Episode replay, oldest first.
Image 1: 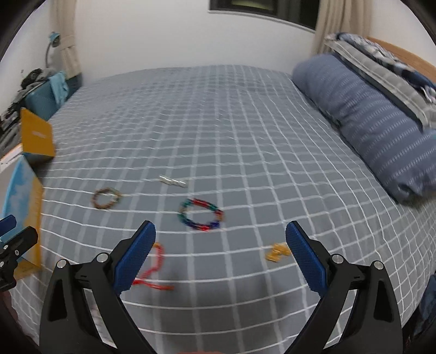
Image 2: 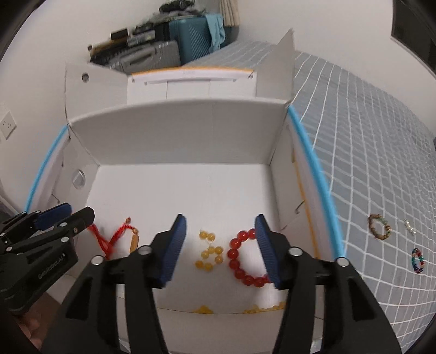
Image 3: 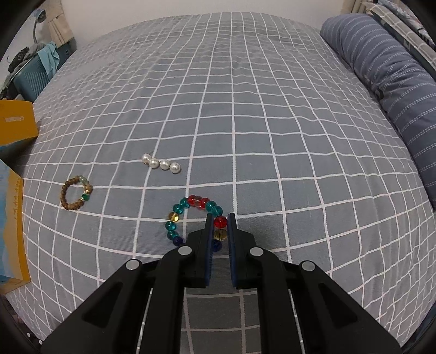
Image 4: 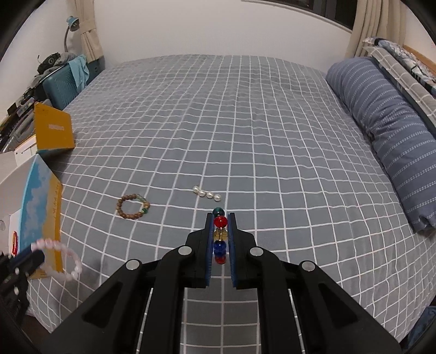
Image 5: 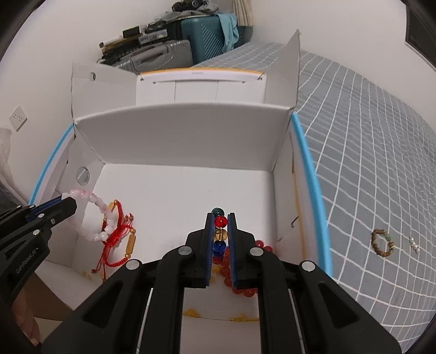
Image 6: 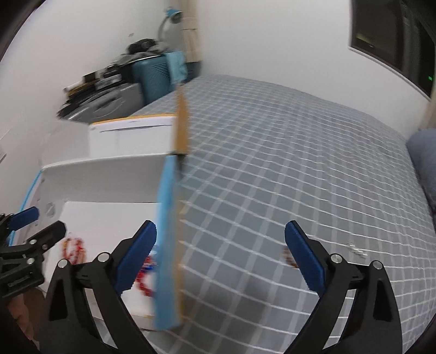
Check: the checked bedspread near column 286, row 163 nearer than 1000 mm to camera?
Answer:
Yes
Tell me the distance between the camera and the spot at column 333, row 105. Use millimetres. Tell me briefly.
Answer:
Roughly 748 mm.
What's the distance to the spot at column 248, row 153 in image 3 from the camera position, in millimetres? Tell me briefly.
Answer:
Approximately 197 mm.
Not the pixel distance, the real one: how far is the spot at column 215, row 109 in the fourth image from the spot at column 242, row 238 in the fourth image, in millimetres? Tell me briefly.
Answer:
479 mm or so.
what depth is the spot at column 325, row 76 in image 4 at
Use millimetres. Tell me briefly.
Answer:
Roughly 727 mm from the viewpoint.
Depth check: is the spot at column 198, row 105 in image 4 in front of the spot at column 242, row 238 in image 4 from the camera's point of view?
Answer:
No
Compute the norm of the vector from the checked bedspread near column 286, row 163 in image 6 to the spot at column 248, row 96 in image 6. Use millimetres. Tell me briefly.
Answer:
Straight line: 523 mm.
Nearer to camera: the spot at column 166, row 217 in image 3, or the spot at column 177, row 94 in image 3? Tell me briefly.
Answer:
Closer: the spot at column 166, row 217 in image 3
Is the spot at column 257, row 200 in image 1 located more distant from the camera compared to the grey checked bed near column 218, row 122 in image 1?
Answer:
No
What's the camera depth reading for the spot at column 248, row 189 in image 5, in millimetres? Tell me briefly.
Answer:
Looks like 249 mm.
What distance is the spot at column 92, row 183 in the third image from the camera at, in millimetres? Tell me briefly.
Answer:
About 173 mm.
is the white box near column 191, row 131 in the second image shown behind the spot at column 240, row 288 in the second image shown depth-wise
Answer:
Yes
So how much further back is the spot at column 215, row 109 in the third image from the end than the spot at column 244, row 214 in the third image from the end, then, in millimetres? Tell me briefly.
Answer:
Estimated 226 mm.
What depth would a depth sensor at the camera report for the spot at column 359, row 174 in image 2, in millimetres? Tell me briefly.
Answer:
Roughly 272 mm.
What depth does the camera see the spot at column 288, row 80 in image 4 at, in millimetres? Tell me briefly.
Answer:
Looks like 663 mm.
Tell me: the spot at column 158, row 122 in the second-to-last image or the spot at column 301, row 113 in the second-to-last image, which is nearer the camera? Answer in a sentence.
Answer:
The closer one is the spot at column 158, row 122 in the second-to-last image.
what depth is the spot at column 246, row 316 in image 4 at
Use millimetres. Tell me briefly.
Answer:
About 167 mm from the camera.
